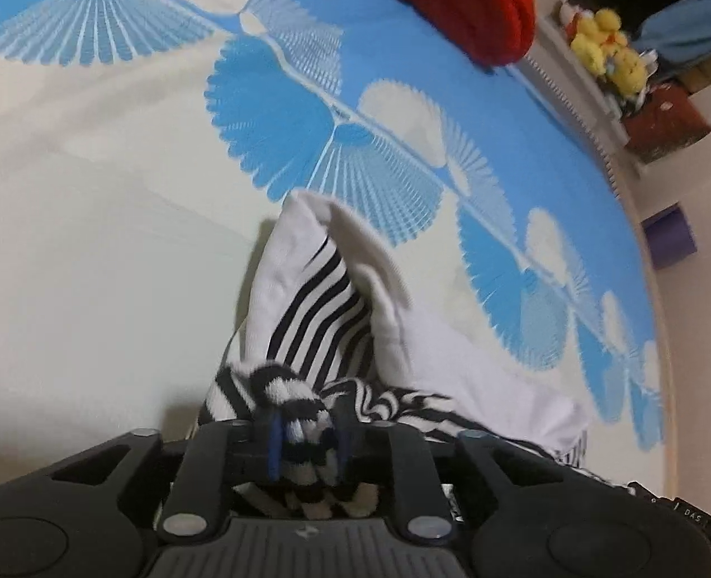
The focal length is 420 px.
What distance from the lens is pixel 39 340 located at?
0.159 metres

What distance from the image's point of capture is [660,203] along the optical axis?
1.245 m

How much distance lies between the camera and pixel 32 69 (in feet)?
0.614

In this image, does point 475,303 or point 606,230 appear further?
point 606,230

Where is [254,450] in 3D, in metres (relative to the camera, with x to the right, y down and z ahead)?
(-0.024, 0.040, 0.094)

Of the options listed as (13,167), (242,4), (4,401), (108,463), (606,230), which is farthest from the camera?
(606,230)

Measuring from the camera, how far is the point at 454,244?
41.6 cm

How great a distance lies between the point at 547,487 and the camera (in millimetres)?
67

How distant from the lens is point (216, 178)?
25.8 cm

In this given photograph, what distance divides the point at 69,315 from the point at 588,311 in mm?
705

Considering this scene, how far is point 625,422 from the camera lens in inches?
24.48

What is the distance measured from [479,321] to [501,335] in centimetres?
4.2

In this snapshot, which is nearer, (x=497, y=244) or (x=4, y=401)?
(x=4, y=401)

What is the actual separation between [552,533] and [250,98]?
0.335 metres

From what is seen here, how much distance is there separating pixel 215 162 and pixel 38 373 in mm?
177

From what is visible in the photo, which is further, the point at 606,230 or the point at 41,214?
the point at 606,230

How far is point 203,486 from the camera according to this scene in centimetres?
6.7

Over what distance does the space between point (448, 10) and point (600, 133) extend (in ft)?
3.181

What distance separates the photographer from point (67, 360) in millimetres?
165

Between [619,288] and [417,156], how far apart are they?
0.682m

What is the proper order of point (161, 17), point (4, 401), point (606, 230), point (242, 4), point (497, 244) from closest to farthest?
point (4, 401), point (161, 17), point (242, 4), point (497, 244), point (606, 230)

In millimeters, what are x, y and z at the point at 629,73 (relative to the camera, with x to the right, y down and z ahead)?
(985, -754, 1073)

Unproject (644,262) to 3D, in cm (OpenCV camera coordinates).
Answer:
(91.1, -9.0, 106.8)
